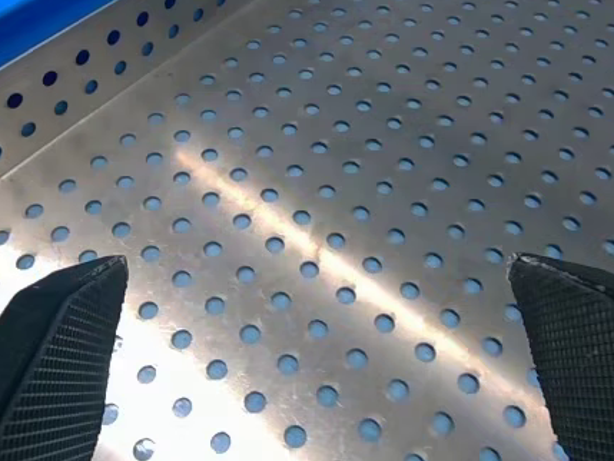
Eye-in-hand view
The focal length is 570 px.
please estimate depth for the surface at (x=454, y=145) 0.256 m, roughly.
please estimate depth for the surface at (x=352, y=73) 0.277 m, roughly.
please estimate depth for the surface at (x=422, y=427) 0.189 m, roughly.
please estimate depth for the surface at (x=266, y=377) 0.192 m, roughly.
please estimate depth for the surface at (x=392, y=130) 0.257 m, roughly.
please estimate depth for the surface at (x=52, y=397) 0.067 m, roughly.
